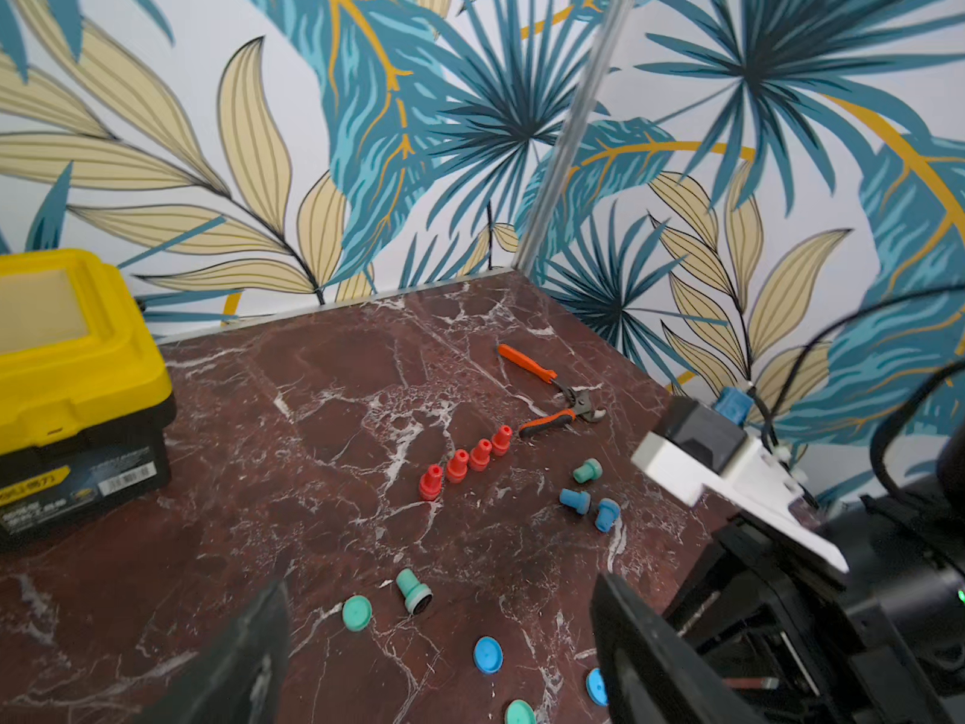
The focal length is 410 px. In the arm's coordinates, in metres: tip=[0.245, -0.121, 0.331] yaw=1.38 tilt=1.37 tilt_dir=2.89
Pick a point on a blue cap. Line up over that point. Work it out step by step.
Blue cap: at (488, 652)
Spot straight below the gripper: below the image
Error right in the image ≈ 0.132 m
Error up in the image ≈ 0.095 m
Image right, in the arm's axes = (cos(yaw), sin(yaw)) = (cos(1.38), sin(1.38)) = (0.190, 0.982)
Image up, in the arm's axes = (-sin(yaw), cos(yaw)) = (-0.982, 0.190)
Move = error right * image right + error up * image up = 0.132 * (0.190, 0.982) + 0.095 * (-0.982, 0.190) = (-0.068, 0.148) m
Target = tip + move = (0.245, -0.121) + (-0.068, 0.148) = (0.177, 0.027) m
Distance to move = sqrt((-0.068)^2 + 0.148^2) = 0.163 m
Already lined up (within 0.02 m)? 0.163 >= 0.02, so no
